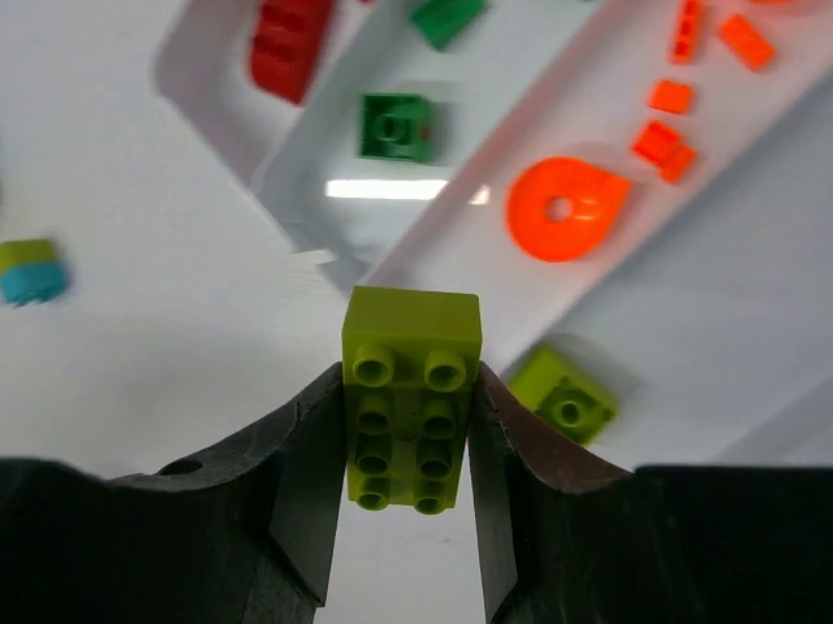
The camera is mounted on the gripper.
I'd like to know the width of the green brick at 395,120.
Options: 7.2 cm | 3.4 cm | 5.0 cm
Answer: 3.4 cm
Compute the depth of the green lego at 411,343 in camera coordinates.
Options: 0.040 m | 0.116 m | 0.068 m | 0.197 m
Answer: 0.116 m
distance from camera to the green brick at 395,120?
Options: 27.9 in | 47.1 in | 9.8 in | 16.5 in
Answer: 9.8 in
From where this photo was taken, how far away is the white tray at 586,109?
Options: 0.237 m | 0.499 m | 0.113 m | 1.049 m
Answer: 0.237 m
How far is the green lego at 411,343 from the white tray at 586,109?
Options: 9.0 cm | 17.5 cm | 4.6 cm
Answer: 17.5 cm
